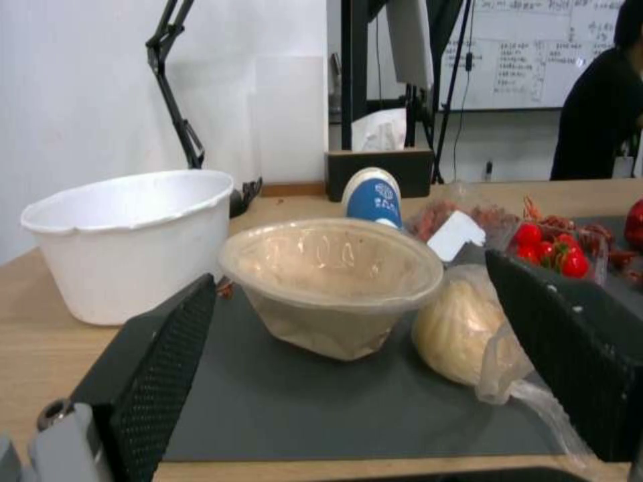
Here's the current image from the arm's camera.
Query: Is it the case that the surface at 382,79 is closer to the camera than the ball located at 462,334? Reply YES or NO.
Result: NO
Query: Estimate the camera's range to the surface at 591,210. (Unit: cm) Roughly is fine. Answer in a sentence.
Result: It's 59 centimeters away.
Query: How far would I have to move to get from the surface at 591,210 to the ball located at 462,334 in a straight line (cm)? Roughly is fine. Tell me briefly.
Result: Roughly 53 centimeters in a straight line.
Query: From where this photo was taken, how far away is the bowl located at 331,280 (cm)? Roughly is fine. Answer in a sentence.
Result: The camera is 34 centimeters from the bowl located at 331,280.
Query: i need the depth for the surface at 149,213
(Unit: cm) Roughly is fine. Tell me briefly.
Result: 49 centimeters from the camera.
